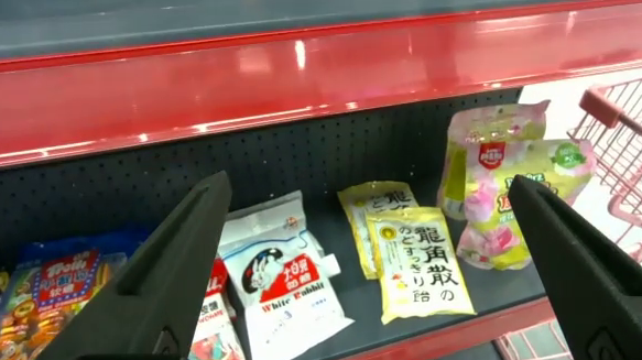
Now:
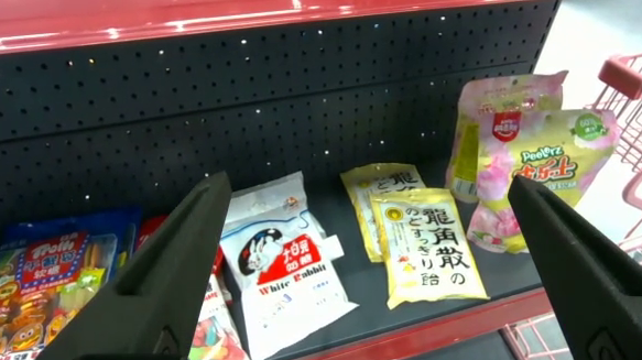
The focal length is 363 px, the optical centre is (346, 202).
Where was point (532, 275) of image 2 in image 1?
[518, 291]
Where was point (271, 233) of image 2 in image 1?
[272, 253]
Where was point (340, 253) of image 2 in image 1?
[337, 271]
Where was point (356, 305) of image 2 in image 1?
[352, 321]
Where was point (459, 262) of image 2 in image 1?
[449, 279]
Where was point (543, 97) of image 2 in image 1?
[527, 124]
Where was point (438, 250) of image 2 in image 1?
[429, 268]
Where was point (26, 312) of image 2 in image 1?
[44, 329]
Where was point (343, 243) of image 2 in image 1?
[339, 261]
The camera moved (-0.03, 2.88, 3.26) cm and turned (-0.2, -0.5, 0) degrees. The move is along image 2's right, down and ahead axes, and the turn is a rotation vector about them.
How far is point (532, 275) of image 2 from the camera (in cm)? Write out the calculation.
Match in image 1: (518, 291)
Lens distortion: small
Corrected for the turn = (518, 291) rotated by (0.2, 0.5, 0) degrees = (522, 290)
Parallax in y = 290 − 275 = 15 px
Pixels from centre = 290 − 202 = 88 px
Depth = (focal length × move down − pixels from centre × move ahead) ÷ parallax = (363 × 2.88 − 88 × 3.26) ÷ 15 = (1045.44 − 286.88) ÷ 15 = 758.56 ÷ 15 = 50.6 cm
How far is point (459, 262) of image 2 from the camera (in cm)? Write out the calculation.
Match in image 1: (449, 279)
Lens distortion: small
Corrected for the turn = (449, 279) rotated by (0.2, 0.5, 0) degrees = (452, 278)
Parallax in y = 278 − 262 = 16 px
Pixels from centre = 278 − 202 = 76 px
Depth = (focal length × move down − pixels from centre × move ahead) ÷ parallax = (363 × 2.88 − 76 × 3.26) ÷ 16 = (1045.44 − 247.76) ÷ 16 = 797.68 ÷ 16 = 49.9 cm
